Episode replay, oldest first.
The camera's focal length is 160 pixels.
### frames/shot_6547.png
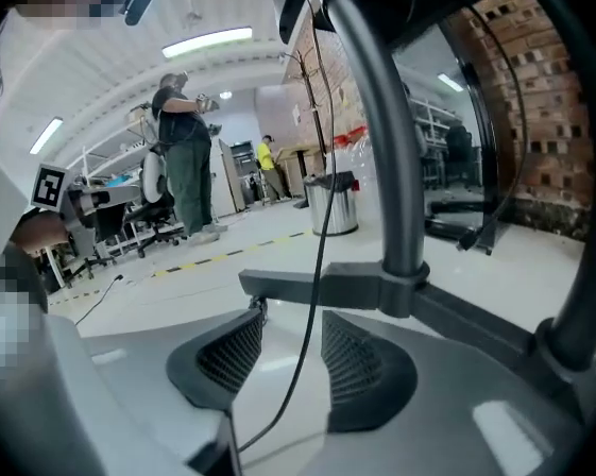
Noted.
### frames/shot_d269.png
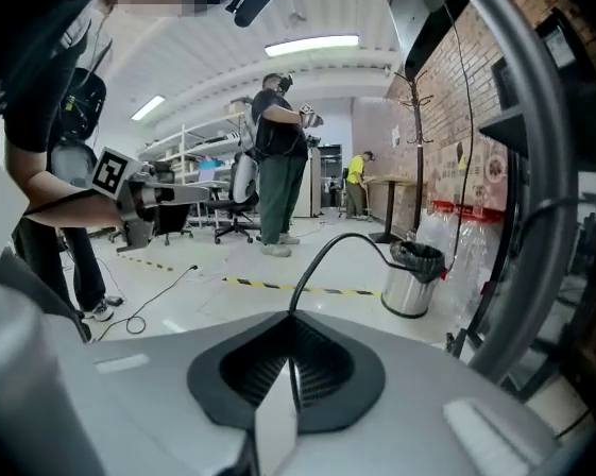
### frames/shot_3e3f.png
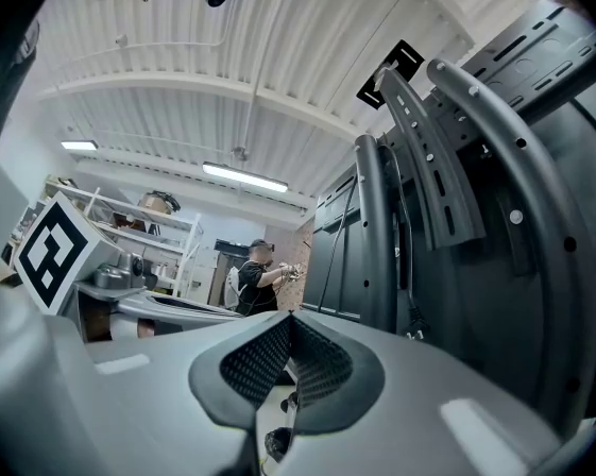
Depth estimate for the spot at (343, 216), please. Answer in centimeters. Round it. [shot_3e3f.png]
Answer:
38
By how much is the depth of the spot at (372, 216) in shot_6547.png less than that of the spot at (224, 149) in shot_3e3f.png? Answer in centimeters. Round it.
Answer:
114
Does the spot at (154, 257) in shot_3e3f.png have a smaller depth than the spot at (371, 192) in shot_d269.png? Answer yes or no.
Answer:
Yes
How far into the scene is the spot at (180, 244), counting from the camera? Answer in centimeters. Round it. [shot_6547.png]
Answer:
132
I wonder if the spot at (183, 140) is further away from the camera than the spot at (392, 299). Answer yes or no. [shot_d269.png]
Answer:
Yes
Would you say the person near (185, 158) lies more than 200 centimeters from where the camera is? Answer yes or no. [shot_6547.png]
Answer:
No
